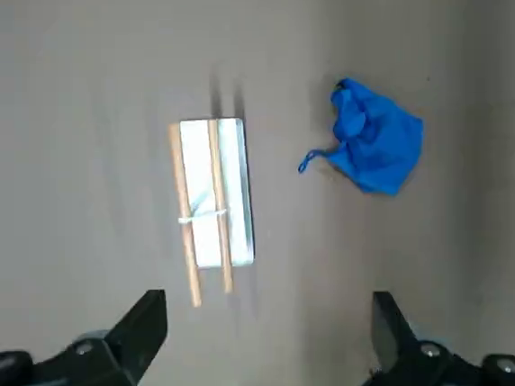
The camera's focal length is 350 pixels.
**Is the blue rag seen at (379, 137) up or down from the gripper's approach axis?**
up

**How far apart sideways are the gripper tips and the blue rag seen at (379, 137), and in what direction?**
right: 5.4 inches

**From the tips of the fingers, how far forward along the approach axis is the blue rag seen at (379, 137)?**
15.0 inches

